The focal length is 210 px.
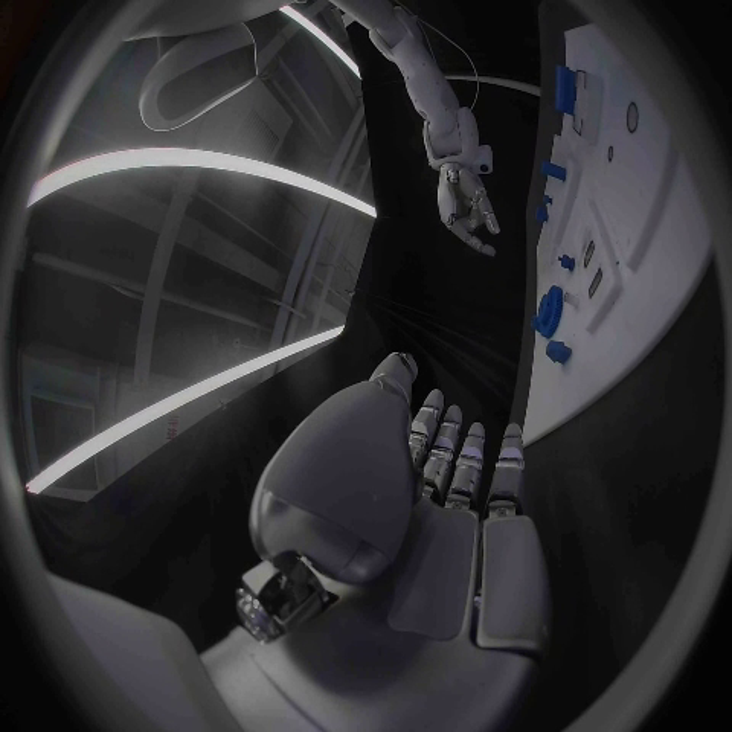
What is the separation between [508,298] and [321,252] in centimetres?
225.3

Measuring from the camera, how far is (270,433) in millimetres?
858

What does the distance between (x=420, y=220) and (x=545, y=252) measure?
52.08 inches

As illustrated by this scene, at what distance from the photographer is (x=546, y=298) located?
0.597 ft

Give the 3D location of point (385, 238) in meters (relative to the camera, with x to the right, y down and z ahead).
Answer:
(0.120, -0.794, 1.493)

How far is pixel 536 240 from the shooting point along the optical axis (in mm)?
310

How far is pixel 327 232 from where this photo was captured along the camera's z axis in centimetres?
248.8

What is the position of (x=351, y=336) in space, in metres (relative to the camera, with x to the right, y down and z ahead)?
(-0.123, -0.173, 1.432)

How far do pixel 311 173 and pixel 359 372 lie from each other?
2.20m

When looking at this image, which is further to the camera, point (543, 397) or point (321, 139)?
point (321, 139)

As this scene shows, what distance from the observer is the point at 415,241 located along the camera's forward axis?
4.455ft

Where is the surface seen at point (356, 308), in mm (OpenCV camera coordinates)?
(-96, -338, 1480)

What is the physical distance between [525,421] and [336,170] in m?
3.07

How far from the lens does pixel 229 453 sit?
0.71 m

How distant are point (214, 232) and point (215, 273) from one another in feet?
1.06

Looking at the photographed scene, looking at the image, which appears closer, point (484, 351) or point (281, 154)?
point (484, 351)

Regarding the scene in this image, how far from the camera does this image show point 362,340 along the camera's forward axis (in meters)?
1.38

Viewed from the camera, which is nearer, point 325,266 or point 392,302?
point 392,302

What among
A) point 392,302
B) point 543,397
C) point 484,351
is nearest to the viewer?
point 543,397

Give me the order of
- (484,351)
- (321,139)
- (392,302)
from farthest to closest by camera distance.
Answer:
(321,139) > (392,302) > (484,351)

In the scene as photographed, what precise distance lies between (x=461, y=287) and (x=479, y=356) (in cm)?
36.5

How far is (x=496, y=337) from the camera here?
1.03 meters

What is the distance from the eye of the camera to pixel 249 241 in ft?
5.99
